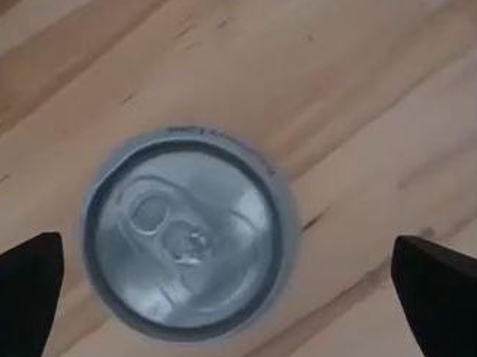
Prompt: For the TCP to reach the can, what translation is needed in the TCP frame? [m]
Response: Left: 0.012 m; up: 0.005 m; forward: 0.006 m.

